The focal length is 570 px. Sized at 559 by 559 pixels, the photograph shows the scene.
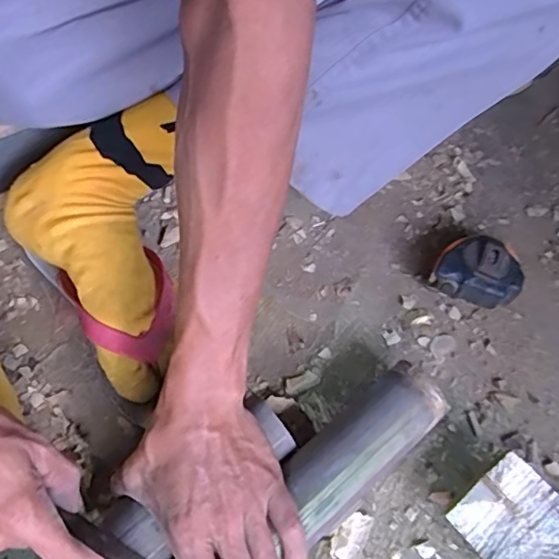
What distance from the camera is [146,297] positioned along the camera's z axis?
1.397 feet

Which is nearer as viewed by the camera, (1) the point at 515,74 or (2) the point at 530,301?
(1) the point at 515,74

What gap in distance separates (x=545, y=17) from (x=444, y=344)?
24.5cm

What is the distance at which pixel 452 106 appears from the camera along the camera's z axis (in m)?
0.391

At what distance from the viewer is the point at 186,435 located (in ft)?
1.122

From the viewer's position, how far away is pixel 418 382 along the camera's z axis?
1.322 ft

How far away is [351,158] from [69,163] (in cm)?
20.6

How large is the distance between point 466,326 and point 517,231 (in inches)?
4.35

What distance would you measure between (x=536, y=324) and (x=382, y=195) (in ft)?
0.583

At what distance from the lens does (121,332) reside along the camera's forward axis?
413 millimetres

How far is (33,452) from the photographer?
316 millimetres

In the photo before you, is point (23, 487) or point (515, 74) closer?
point (23, 487)

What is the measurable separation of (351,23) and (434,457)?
0.311m

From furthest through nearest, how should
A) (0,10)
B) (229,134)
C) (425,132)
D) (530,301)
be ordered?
1. (530,301)
2. (425,132)
3. (0,10)
4. (229,134)

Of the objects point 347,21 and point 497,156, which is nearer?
point 347,21

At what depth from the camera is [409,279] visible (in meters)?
0.495

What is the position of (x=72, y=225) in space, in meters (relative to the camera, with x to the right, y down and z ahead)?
(-0.151, -0.039, 0.416)

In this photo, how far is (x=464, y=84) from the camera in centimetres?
37.7

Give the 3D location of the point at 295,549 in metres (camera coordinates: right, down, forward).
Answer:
(0.010, 0.164, 0.347)

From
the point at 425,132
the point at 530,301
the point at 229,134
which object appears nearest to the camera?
the point at 229,134

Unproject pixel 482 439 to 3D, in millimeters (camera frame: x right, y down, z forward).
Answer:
(153, 121, 431)

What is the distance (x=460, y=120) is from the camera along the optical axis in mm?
399

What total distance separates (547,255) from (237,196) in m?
0.334
